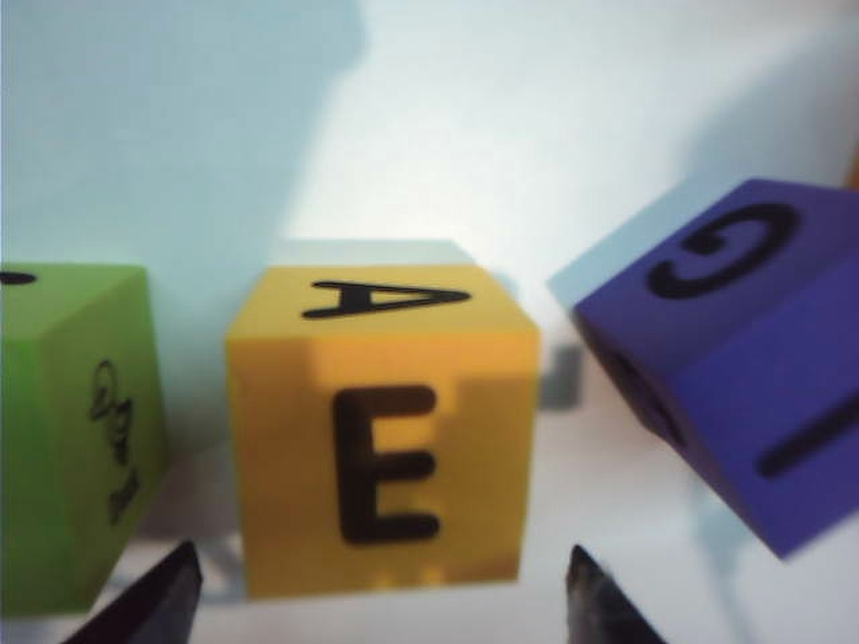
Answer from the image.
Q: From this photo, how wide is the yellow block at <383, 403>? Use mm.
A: roughly 49 millimeters
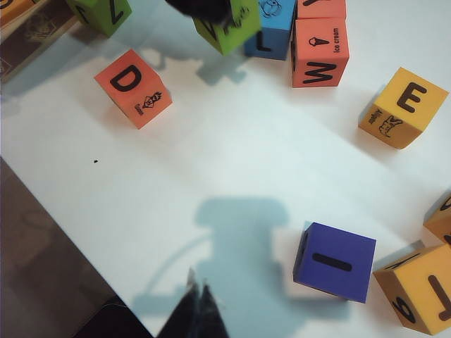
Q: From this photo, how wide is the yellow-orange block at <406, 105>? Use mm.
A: roughly 49 millimeters
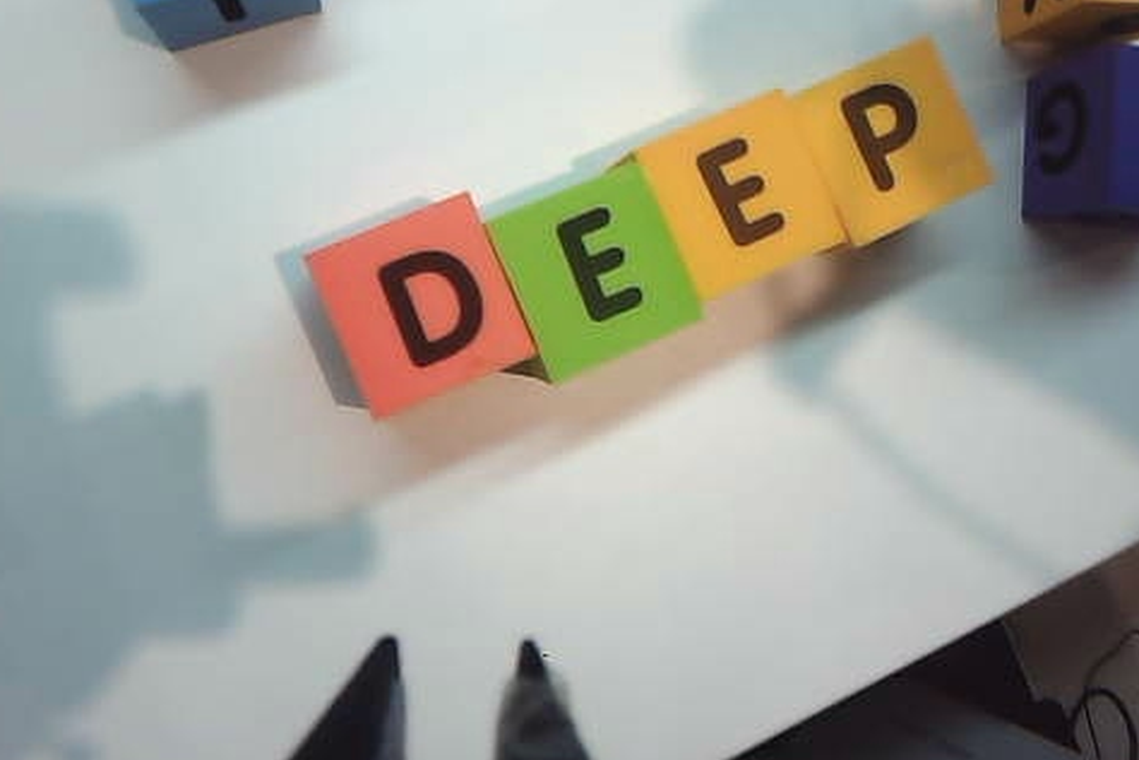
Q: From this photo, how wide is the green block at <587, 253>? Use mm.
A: roughly 48 millimeters
